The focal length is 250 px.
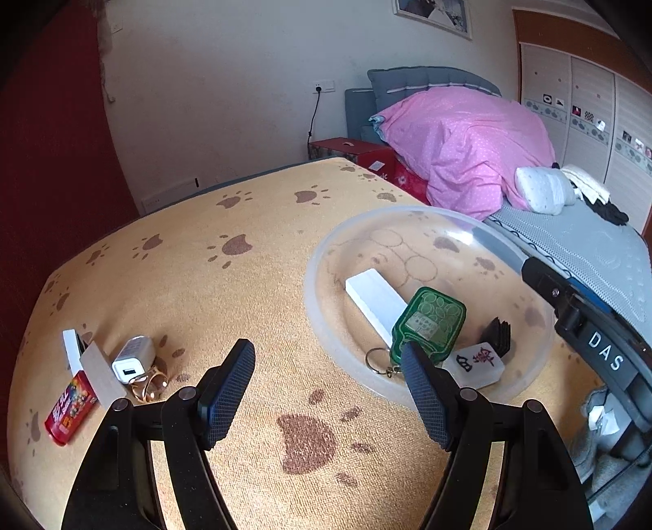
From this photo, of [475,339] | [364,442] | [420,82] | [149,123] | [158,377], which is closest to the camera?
[364,442]

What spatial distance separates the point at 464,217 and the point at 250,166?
151.5 centimetres

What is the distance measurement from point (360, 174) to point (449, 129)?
2.816 ft

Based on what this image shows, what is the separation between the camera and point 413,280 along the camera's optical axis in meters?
0.232

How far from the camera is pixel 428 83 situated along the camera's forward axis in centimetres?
133.6

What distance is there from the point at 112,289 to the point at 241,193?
267 mm

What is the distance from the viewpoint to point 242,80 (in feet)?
3.616

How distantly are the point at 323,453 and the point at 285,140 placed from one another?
1684mm

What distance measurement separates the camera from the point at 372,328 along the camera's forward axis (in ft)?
0.651

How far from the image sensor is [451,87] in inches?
45.44

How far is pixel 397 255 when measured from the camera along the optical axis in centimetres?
26.0

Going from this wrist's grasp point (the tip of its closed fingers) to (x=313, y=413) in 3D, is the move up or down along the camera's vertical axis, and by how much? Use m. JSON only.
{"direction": "down", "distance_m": 0.056}

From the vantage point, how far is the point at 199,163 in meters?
1.306

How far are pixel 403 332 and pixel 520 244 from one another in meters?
1.025

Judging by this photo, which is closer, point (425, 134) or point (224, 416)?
point (224, 416)

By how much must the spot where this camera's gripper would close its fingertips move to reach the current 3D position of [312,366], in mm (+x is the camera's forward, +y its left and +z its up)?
(47, 10, -31)

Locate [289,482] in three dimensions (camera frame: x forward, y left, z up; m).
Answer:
(0.115, 0.023, -0.126)

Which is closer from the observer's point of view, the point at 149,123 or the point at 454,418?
the point at 454,418

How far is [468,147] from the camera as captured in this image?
34.44 inches

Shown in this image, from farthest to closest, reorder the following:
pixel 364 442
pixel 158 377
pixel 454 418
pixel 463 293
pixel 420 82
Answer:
pixel 420 82 → pixel 463 293 → pixel 158 377 → pixel 364 442 → pixel 454 418

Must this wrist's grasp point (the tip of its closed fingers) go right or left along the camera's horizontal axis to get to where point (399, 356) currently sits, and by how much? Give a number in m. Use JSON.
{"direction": "right", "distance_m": 0.046}

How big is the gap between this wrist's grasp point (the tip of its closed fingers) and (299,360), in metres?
0.061

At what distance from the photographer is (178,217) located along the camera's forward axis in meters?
0.371

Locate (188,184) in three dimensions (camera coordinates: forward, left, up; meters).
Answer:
(1.349, 0.875, 0.585)

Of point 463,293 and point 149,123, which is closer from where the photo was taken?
point 463,293

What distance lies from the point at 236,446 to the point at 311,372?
3.09 inches

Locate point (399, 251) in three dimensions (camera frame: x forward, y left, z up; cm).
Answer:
(26.5, -7.9, 2.7)
